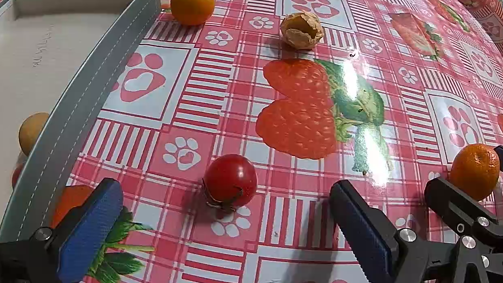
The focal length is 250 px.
Suppose the image is rotated 180 degrees. Which of the small round red tomato @ (x=230, y=182) or the cracked tan shell would end up nearer the bottom edge?
The cracked tan shell
Sliding a ruler held flat across the picture from its bottom edge upward, which of the small round red tomato @ (x=230, y=182) or the cracked tan shell does the ruler reach first?
The small round red tomato
Pulled directly away from the camera, would the small round red tomato @ (x=230, y=182) lead the way ahead of the cracked tan shell?
No
